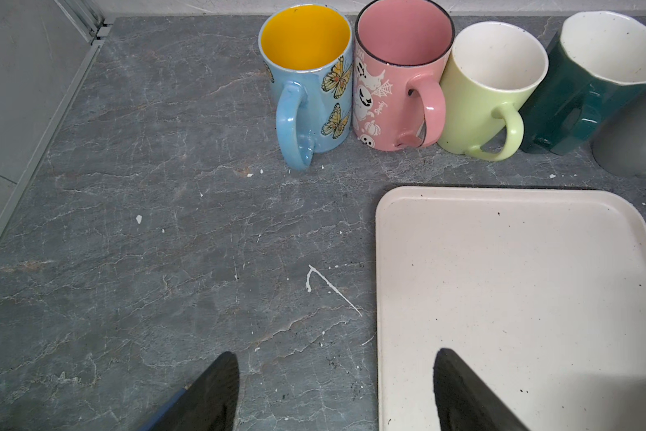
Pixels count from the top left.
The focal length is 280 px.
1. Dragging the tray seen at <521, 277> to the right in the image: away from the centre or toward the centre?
away from the centre
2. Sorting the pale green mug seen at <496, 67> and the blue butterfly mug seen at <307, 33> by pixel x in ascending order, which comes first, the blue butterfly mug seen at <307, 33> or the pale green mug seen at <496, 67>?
the blue butterfly mug
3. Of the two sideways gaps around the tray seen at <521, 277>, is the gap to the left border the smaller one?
no
